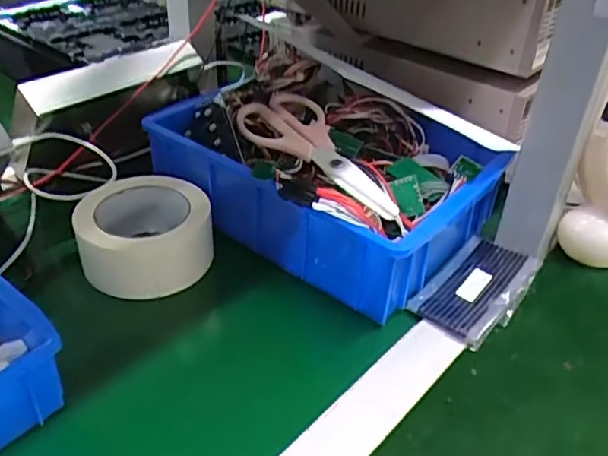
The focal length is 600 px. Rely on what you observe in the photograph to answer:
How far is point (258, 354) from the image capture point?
0.48 meters

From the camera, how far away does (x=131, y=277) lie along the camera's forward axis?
47.8cm

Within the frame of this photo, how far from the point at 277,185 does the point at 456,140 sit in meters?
0.15

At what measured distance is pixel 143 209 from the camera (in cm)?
54.0

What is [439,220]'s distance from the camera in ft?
1.46

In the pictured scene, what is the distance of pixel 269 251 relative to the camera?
0.51 meters

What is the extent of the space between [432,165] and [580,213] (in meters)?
0.14

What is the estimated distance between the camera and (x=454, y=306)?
47.4cm

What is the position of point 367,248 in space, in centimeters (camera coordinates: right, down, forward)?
(4.6, 1.5, 43.8)

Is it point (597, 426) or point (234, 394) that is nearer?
point (597, 426)

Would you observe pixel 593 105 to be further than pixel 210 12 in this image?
No

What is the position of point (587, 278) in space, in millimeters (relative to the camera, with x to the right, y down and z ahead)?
(245, 44, 518)

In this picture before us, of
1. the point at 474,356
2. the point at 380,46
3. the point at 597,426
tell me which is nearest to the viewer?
the point at 597,426

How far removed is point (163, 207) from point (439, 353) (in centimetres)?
26.6

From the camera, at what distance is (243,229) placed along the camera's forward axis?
520mm

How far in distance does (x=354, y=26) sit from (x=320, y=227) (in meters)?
0.31

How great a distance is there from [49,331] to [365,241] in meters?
0.22

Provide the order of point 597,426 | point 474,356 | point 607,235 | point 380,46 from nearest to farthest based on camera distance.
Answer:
point 597,426
point 474,356
point 607,235
point 380,46

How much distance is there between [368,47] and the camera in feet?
2.20

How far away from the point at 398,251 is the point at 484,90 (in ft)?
0.87

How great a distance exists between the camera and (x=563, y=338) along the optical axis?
1.507 ft

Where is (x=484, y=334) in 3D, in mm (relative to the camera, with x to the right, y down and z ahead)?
(137, 81, 455)

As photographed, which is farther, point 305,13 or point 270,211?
point 305,13
